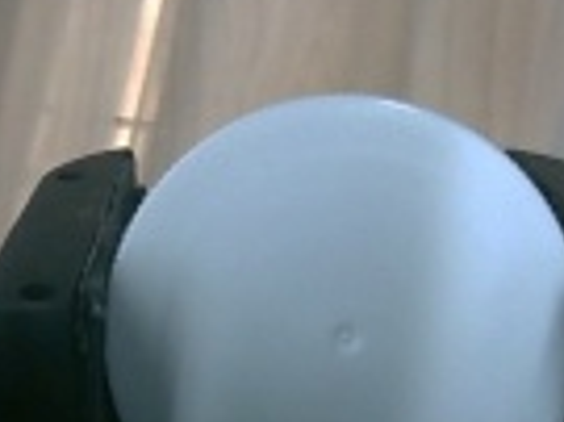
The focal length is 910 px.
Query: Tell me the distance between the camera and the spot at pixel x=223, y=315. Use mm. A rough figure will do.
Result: About 87 mm
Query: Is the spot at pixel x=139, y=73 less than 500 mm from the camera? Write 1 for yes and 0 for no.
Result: 1
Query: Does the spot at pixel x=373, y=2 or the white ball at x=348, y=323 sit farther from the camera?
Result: The spot at pixel x=373, y=2
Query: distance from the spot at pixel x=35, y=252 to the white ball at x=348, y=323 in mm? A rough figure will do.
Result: About 31 mm
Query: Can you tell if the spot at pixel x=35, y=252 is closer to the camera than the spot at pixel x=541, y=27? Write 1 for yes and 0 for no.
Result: 1
